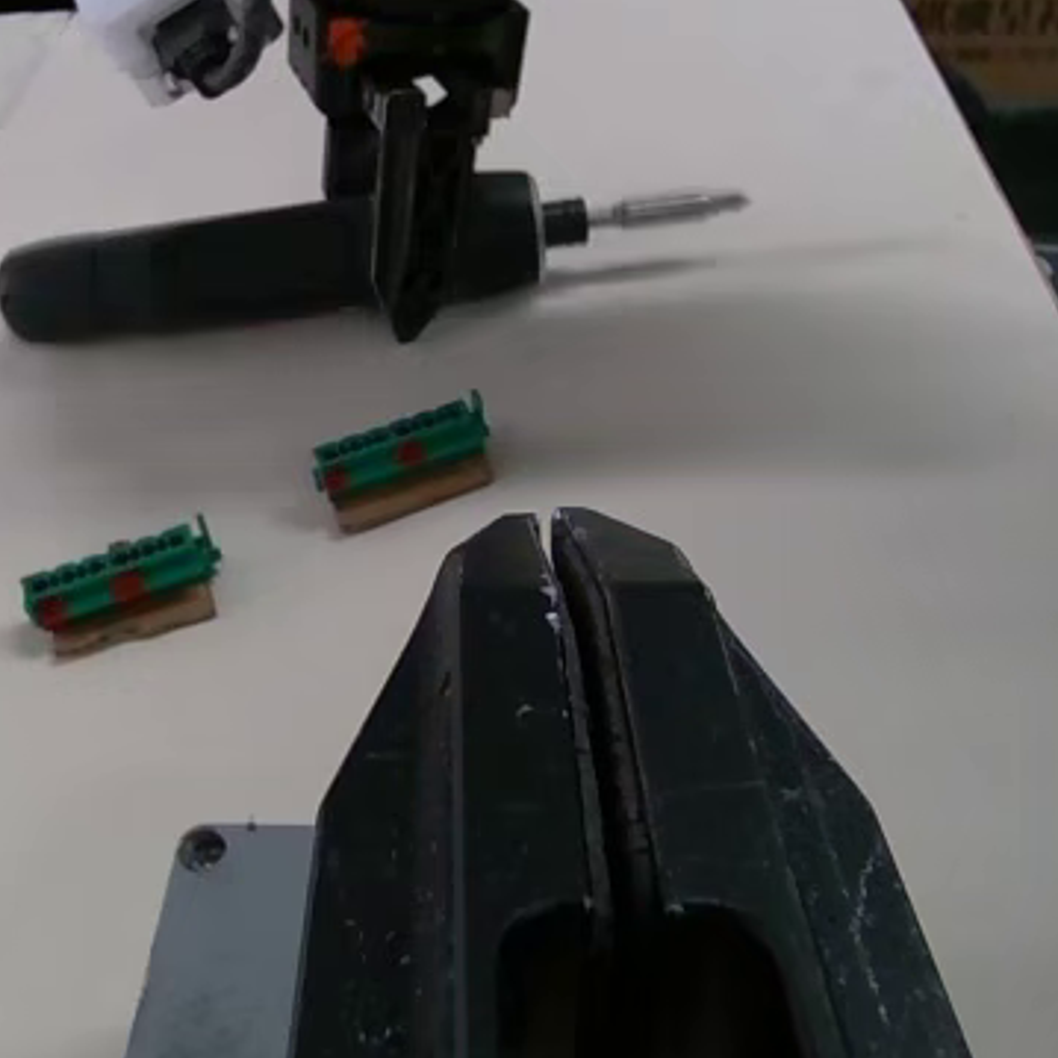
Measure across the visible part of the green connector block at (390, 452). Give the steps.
Physical size ≈ 4.8 cm
Edges: (314, 479), (483, 420)
Apparent size = sqrt((483 - 314)^2 + (479 - 420)^2) = 179 px
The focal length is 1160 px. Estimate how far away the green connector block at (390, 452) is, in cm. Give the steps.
Depth = focal length * physical size / apparent size = 1160 * 4.8 / 179 = 31.1 cm
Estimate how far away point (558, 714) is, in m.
0.067
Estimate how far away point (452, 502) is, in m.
0.317
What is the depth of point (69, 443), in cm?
35.5
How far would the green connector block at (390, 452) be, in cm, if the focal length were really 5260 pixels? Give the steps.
Depth = focal length * physical size / apparent size = 5260 * 4.8 / 179 = 141.1 cm
